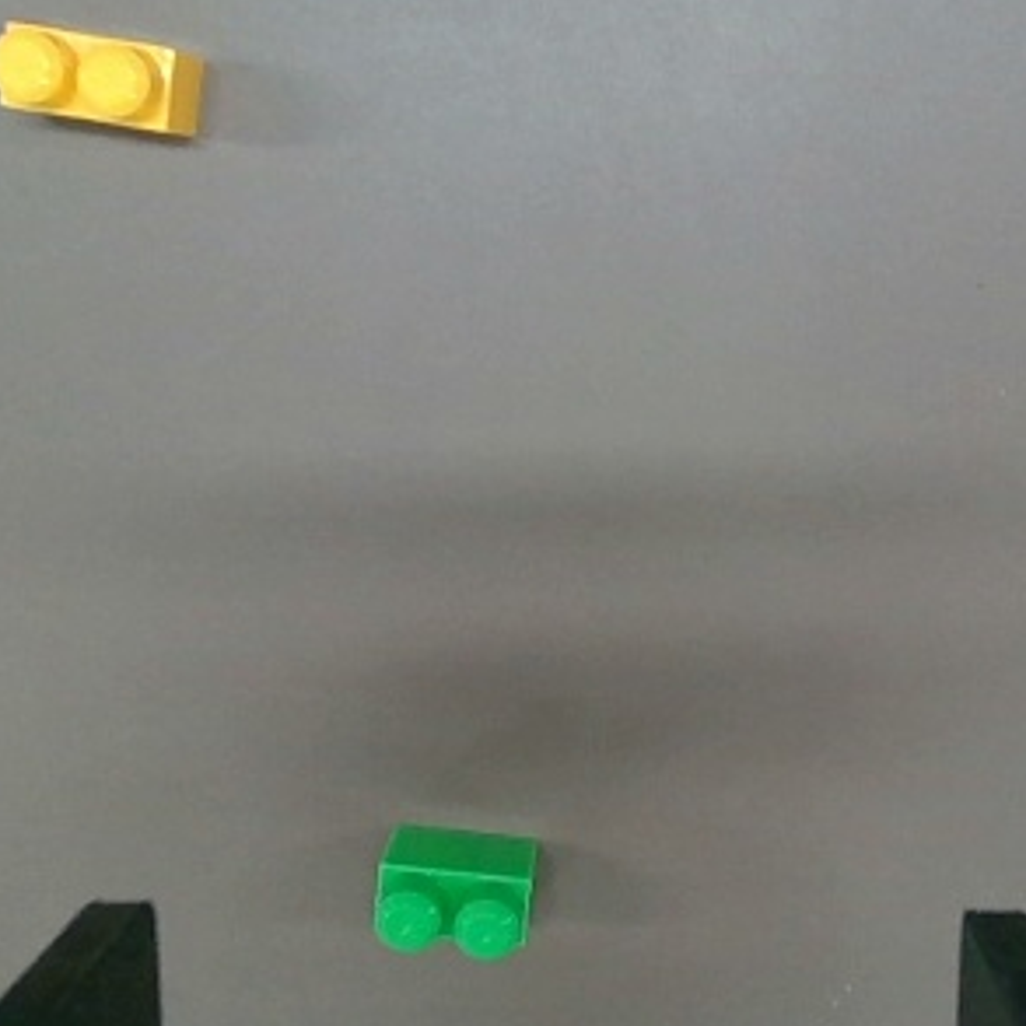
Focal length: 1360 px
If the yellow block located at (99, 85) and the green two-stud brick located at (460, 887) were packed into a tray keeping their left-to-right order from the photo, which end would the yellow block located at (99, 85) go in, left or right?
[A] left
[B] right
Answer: [A]
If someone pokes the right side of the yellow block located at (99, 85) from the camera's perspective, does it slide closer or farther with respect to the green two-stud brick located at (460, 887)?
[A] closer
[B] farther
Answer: [B]
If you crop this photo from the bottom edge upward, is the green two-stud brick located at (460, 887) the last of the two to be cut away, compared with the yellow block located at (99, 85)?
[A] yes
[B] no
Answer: [B]
